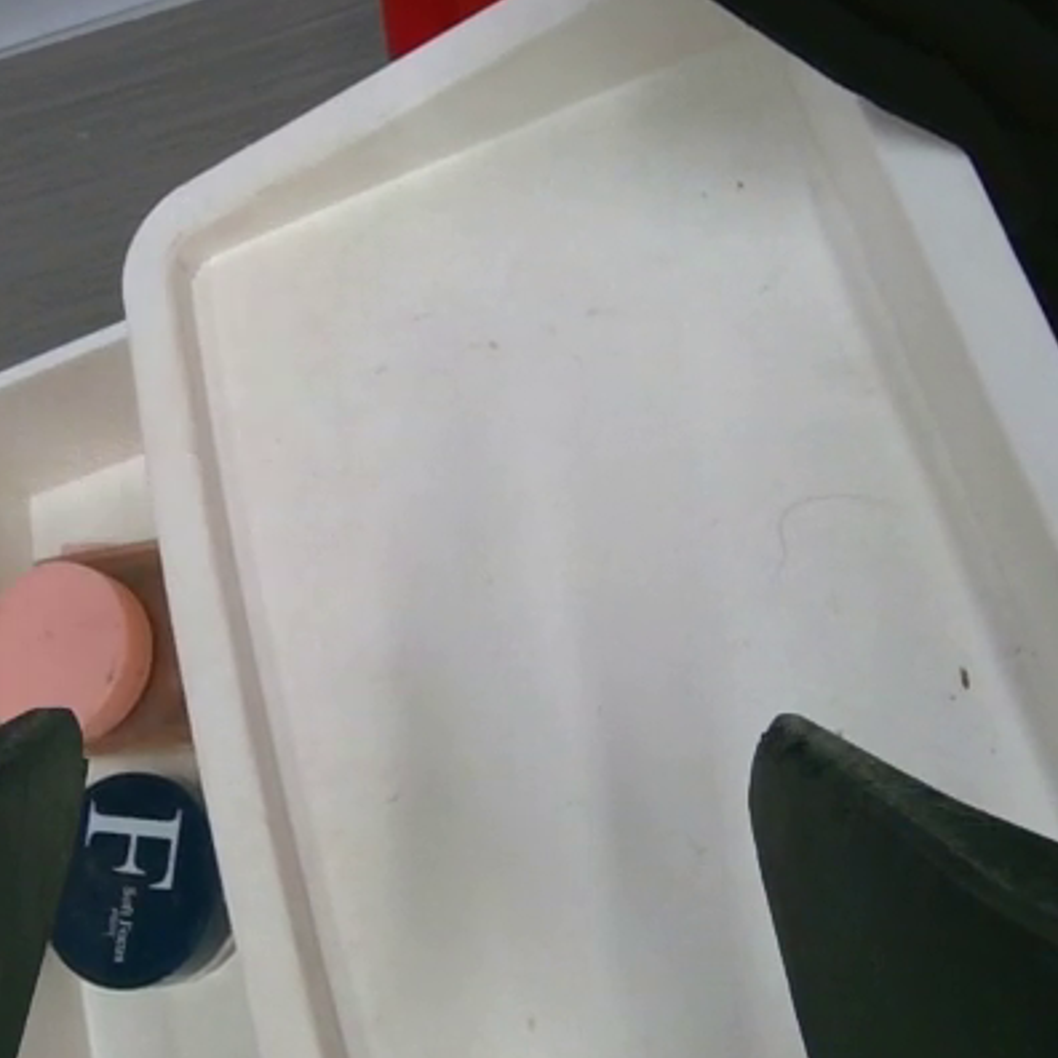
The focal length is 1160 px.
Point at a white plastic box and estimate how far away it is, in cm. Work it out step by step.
Location: (637, 474)
Endpoints: (355, 90), (792, 1015)
Span in pixels = sqrt((792 - 355)^2 + (1015 - 90)^2) = 1023 px
Physical span ≈ 24.0 cm
Depth = focal length * physical span / span in pixels = 1160 * 24.0 / 1023 = 27.2 cm
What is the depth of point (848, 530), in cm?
24.8
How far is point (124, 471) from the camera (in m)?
0.404
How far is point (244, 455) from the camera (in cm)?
29.8
